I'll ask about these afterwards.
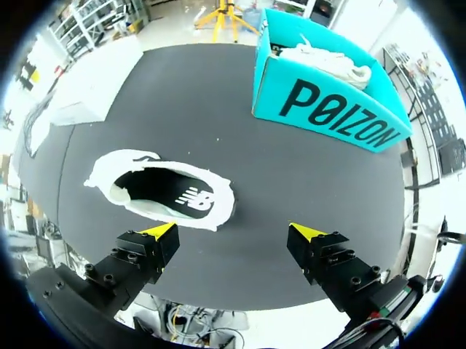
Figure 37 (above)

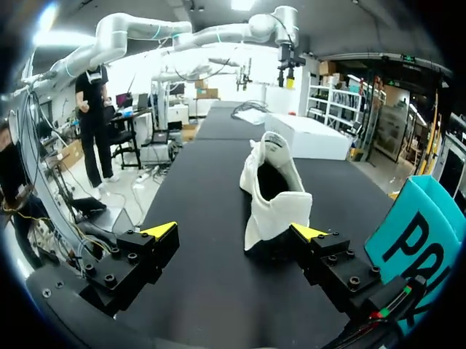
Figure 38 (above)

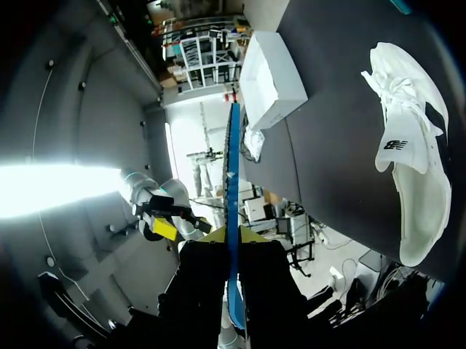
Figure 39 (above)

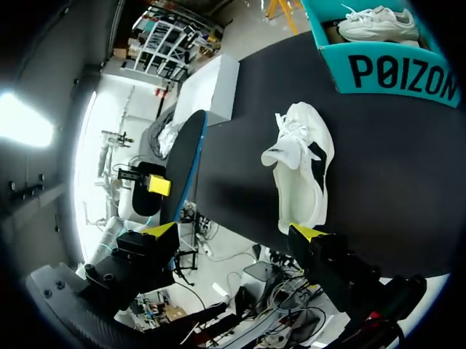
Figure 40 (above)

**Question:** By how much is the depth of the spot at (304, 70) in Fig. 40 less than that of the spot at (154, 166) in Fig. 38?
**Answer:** 60.7 inches.

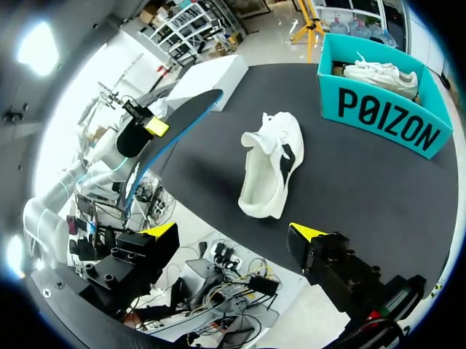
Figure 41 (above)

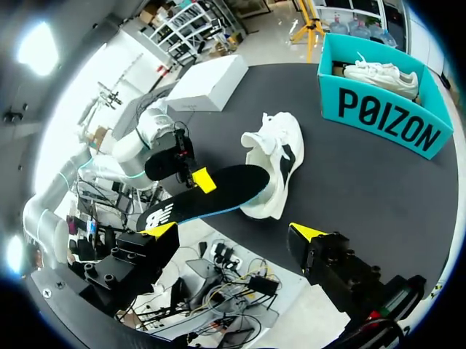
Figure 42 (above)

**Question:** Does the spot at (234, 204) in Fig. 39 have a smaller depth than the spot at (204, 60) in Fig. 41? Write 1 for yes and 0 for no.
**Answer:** 1

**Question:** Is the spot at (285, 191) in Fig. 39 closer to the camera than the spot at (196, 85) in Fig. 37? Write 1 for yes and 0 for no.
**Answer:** 0

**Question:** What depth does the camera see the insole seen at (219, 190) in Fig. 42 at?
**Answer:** 9.8 inches.

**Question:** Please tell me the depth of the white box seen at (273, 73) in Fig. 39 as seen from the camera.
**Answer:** 14.2 inches.

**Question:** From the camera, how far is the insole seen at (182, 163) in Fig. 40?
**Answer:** 7.6 inches.

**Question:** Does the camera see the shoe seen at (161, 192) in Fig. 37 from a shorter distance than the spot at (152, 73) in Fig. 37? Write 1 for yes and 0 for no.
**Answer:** 1

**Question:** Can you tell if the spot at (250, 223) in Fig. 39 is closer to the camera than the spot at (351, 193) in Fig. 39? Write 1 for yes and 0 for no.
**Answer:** 0

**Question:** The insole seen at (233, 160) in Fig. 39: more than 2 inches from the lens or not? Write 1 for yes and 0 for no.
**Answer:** 1

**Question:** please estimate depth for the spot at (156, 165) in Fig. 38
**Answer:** 74.4 inches.

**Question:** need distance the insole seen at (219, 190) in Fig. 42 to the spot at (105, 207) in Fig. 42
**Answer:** 94.3 inches.

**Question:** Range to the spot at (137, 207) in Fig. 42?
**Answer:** 64.7 inches.

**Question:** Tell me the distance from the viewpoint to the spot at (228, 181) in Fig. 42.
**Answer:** 10.6 inches.

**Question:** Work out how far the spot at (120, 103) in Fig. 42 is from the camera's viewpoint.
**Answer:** 46.8 inches.

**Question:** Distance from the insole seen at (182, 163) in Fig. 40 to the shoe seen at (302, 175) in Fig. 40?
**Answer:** 7.6 inches.

